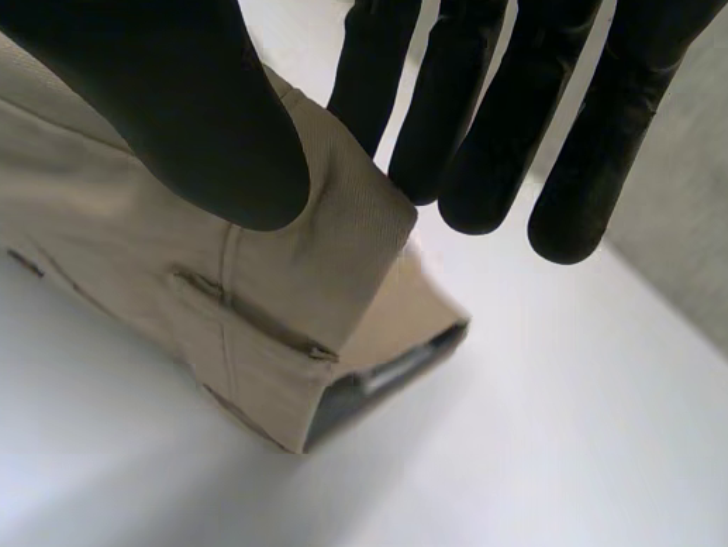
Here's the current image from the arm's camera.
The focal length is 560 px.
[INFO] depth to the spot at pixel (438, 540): 0.362 m.
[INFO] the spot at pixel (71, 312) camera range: 0.347 m.
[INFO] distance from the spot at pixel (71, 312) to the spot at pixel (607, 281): 0.581 m.
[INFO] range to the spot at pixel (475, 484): 0.400 m.
